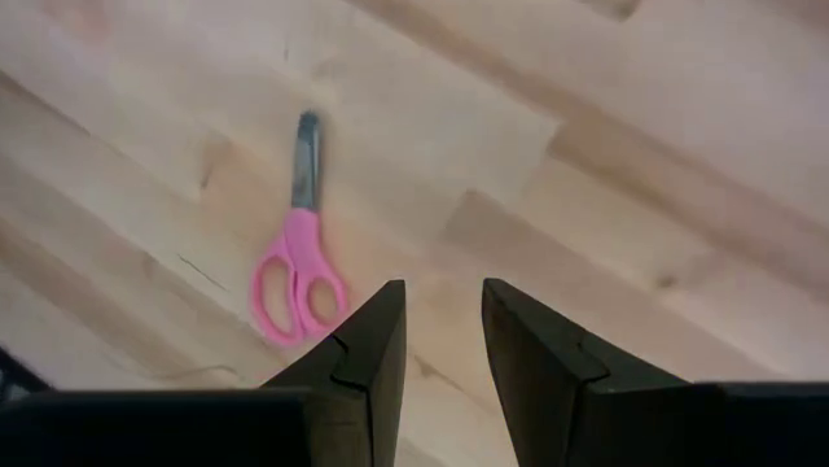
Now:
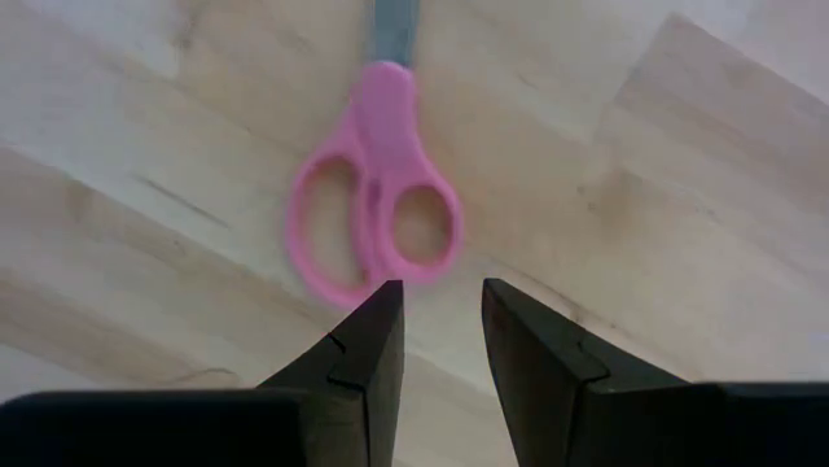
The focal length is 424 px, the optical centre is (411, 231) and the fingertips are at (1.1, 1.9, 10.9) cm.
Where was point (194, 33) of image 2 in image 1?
[209, 180]
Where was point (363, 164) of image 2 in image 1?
[290, 262]
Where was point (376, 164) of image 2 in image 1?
[296, 263]
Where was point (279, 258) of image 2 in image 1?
[249, 312]
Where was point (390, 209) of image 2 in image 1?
[305, 289]
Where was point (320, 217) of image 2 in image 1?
[272, 291]
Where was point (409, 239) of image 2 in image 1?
[322, 309]
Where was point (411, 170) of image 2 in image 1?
[315, 268]
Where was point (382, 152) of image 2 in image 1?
[299, 256]
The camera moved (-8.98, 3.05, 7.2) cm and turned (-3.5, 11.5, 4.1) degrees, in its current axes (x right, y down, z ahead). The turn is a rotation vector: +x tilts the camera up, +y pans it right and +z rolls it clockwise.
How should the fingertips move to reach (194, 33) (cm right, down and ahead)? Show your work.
In image 1: (209, 180)
Lens distortion: small
With the camera's turn undone = (209, 180) rotated by (3.5, -11.5, -4.1) degrees = (84, 165)
Shift in y = 165 - 33 = 132 px
Pixels from centre = 165 - 231 = -66 px
Depth = (focal length * move down - pixels from centre * move ahead) / shift = (424 * 3.05 - (-66) * 7.2) / 132 = (1293.2 - (-475.2)) / 132 = 1768.4 / 132 = 13.4 cm
Right of the camera = (x - centre x) * depth / focal length = (194 - 411) * 13.4 / 424 = -6.9 cm
Down from the camera = (y - centre y) * depth / focal length = (33 - 231) * 13.4 / 424 = -6.3 cm
Offset = (right, down, depth) - fingertips = (-6.9, -6.3, 13.4) - (1.1, 1.9, 10.9) = (-8.0, -8.2, 2.5) cm
Between the fingers? no
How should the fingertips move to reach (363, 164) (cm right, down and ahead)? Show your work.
In image 1: (290, 262)
Lens distortion: small
With the camera's turn undone = (290, 262) rotated by (3.5, -11.5, -4.1) degrees = (194, 250)
Shift in x = 194 - 363 = -169 px
Pixels from centre = 194 - 411 = -217 px
Depth = (focal length * move right - pixels from centre * move ahead) / shift = (424 * (-8.98) - (-217) * 7.2) / (-169) = (-3807.52 - (-1562.4)) / (-169) = -2245.12 / (-169) = 13.3 cm
Right of the camera = (x - centre x) * depth / focal length = (363 - 411) * 13.3 / 424 = -1.5 cm
Down from the camera = (y - centre y) * depth / focal length = (164 - 231) * 13.3 / 424 = -2.1 cm
Offset = (right, down, depth) - fingertips = (-1.5, -2.1, 13.3) - (1.1, 1.9, 10.9) = (-2.6, -4.0, 2.4) cm
Between the fingers? no
